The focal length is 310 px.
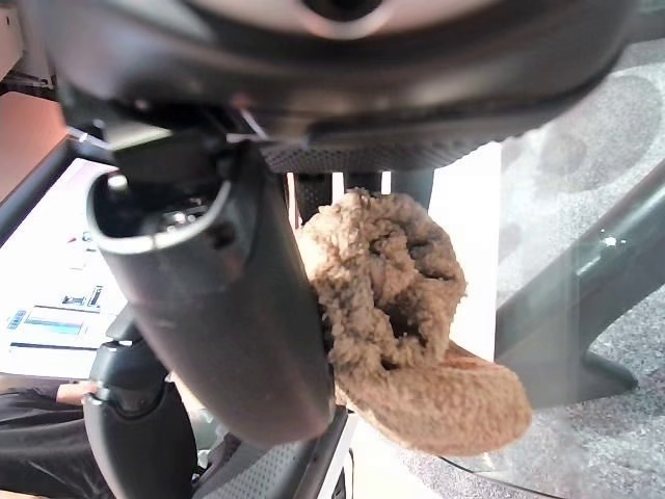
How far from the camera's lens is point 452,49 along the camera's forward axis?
4.3 centimetres

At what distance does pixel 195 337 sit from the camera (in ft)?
0.20

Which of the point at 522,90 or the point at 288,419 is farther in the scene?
the point at 288,419

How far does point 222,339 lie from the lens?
61mm

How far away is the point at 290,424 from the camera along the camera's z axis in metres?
0.08

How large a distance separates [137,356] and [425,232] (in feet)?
0.53

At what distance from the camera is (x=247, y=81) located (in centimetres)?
4.6

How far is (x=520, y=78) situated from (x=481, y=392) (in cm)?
6.3

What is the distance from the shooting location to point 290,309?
0.213 feet

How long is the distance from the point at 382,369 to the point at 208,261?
0.148ft

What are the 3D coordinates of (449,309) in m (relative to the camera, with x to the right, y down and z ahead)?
(0.028, 0.012, 0.074)

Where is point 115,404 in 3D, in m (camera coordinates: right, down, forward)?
(-0.112, 0.076, 0.161)

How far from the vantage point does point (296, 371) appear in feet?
0.23

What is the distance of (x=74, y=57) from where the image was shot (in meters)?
0.04

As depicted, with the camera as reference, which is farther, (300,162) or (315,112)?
(300,162)

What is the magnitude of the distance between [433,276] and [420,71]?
0.151 feet

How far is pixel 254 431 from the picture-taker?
0.08m

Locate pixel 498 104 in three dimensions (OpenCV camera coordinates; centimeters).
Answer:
(2.7, -2.5, 5.1)
